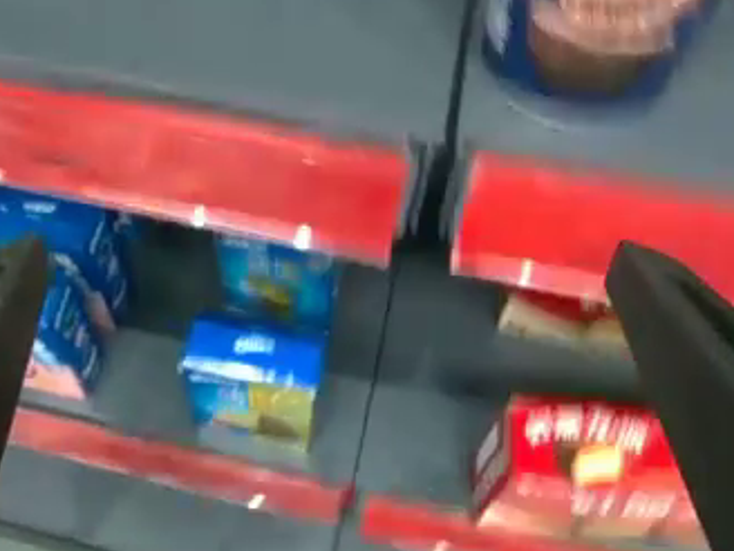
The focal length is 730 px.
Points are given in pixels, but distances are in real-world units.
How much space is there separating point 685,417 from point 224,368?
0.457 m

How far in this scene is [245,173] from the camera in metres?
0.278

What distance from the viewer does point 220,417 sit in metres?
0.599

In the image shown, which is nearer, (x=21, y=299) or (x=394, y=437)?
(x=21, y=299)

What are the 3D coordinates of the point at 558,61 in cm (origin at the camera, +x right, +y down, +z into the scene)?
(6.3, -7.2, 25.7)

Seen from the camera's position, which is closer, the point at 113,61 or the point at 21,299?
the point at 21,299

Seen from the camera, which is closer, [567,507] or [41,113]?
[41,113]

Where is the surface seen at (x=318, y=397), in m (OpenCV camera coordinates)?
(-0.046, 0.110, 0.661)

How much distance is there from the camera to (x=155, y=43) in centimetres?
27.5

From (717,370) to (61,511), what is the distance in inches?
40.26

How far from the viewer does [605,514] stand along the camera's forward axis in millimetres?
567

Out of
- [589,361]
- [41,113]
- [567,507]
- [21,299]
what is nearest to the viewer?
[21,299]

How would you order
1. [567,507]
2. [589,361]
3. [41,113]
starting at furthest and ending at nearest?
[589,361], [567,507], [41,113]

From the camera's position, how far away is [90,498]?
968mm

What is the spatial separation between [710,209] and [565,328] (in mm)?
432

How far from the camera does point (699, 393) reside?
102 mm

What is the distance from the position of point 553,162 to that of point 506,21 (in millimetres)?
52

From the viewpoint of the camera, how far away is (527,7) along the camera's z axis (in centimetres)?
25.0

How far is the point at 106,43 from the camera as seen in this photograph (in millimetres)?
273

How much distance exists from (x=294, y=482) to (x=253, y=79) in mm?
432

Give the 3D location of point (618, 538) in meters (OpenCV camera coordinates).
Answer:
(0.196, 0.209, 0.607)

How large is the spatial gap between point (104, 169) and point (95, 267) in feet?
1.065

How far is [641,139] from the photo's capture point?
0.906 ft
